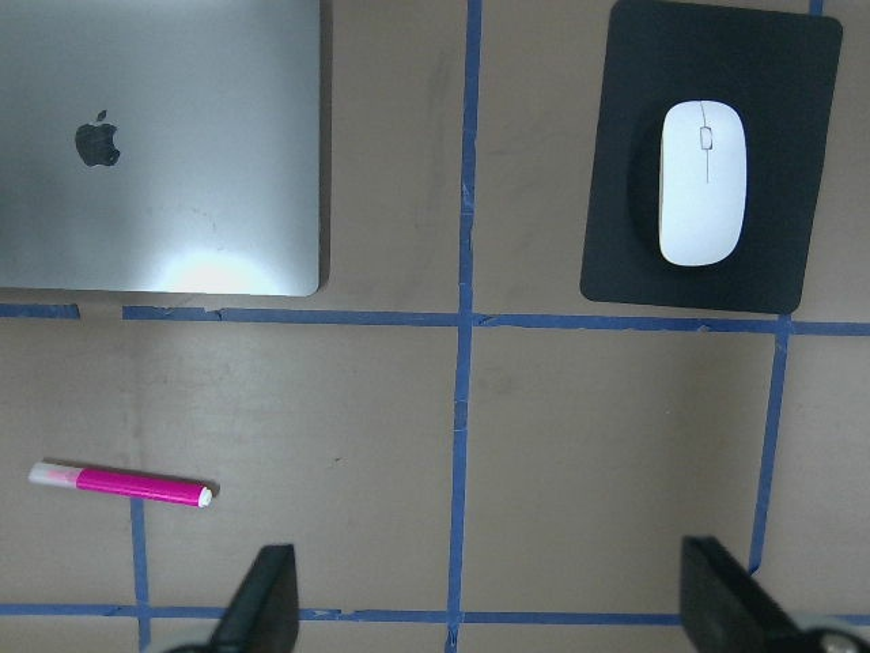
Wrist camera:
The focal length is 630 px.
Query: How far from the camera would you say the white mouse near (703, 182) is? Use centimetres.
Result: 42.4 cm
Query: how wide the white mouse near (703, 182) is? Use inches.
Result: 2.3 in
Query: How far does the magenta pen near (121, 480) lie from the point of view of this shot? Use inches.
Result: 18.5 in
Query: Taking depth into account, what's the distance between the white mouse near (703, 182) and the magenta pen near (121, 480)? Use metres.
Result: 0.471 m
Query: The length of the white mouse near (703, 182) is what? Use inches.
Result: 4.4 in
